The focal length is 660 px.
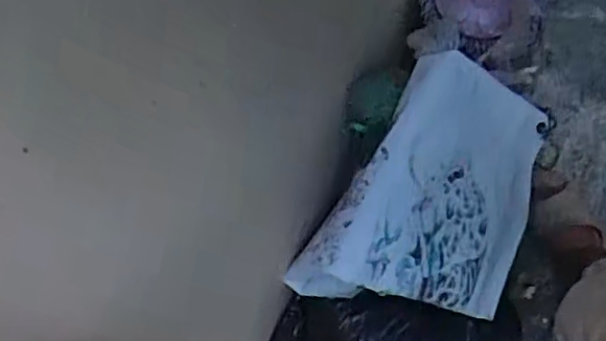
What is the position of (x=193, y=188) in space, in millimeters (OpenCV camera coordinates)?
(-164, 28, 1001)

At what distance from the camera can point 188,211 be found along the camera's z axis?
103.0 cm

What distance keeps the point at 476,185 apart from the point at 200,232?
438mm

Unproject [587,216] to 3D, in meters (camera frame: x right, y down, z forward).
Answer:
(0.498, 0.079, 1.129)

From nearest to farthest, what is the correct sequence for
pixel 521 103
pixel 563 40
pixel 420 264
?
pixel 420 264 → pixel 521 103 → pixel 563 40

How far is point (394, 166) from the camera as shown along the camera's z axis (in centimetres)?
85.7

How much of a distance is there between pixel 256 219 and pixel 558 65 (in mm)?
642

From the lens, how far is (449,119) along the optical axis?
0.860 metres

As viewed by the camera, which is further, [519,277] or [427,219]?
[519,277]

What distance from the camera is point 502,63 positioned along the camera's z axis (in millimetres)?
968

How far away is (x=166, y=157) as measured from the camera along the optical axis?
3.204 ft

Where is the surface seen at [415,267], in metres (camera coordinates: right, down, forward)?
(0.144, 0.124, 0.839)

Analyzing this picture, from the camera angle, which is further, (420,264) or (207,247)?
(207,247)

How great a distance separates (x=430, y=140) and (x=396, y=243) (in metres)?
0.142

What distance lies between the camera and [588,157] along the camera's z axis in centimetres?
120.3

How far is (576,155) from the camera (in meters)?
1.203

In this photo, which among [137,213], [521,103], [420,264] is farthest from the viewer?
[137,213]

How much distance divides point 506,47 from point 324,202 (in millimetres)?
350

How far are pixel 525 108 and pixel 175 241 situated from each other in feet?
1.885

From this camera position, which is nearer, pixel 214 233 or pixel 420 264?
pixel 420 264

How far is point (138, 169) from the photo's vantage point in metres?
1.003

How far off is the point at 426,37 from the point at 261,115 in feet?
0.938

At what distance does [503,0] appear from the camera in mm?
1042
